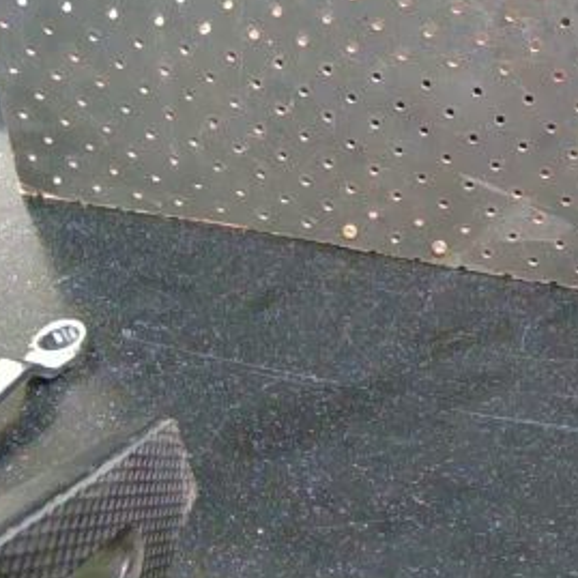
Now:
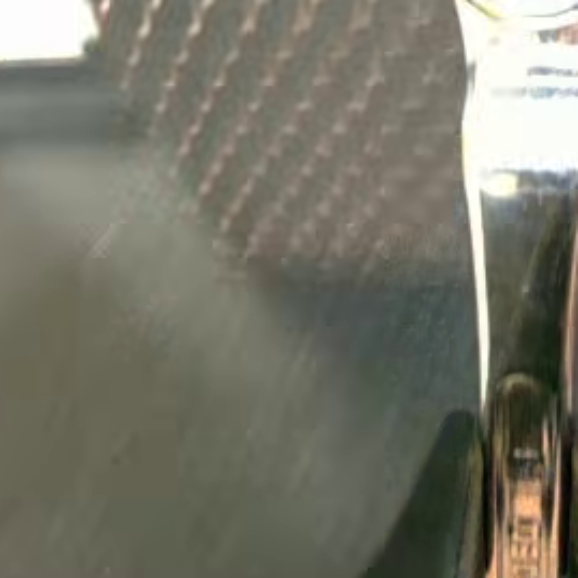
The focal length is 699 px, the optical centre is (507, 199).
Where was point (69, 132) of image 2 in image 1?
out of view
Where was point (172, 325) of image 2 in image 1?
out of view
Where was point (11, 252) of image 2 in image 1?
out of view
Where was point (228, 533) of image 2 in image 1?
out of view
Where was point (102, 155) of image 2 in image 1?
out of view
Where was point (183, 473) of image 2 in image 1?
out of view
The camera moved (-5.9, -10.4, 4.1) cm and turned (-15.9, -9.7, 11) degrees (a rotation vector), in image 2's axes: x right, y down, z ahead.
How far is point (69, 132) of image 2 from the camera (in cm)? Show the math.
Same point in image 1: out of view, so can't triangulate
Depth ≈ 52.0 cm
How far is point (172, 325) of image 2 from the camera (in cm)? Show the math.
Same point in image 1: out of view, so can't triangulate
Depth ≈ 37.5 cm
